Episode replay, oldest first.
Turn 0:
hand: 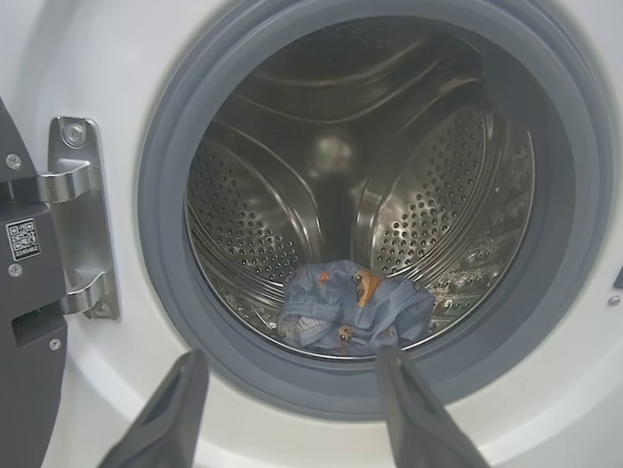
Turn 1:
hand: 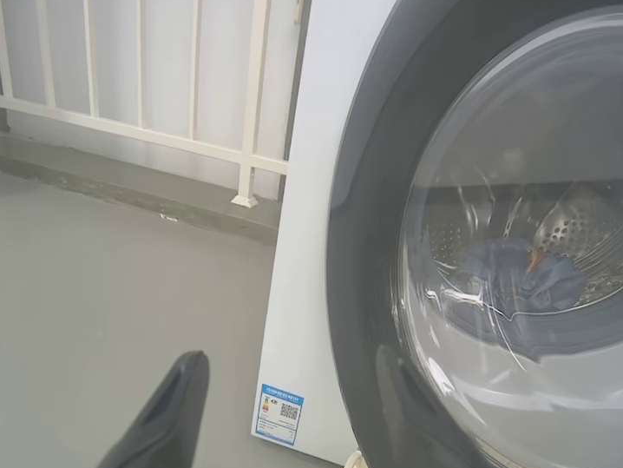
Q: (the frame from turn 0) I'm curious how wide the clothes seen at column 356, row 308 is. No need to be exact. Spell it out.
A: nine centimetres
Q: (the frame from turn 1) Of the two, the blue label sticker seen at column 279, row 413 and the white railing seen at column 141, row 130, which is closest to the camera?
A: the blue label sticker
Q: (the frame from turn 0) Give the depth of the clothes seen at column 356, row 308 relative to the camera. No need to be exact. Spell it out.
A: forty-two centimetres
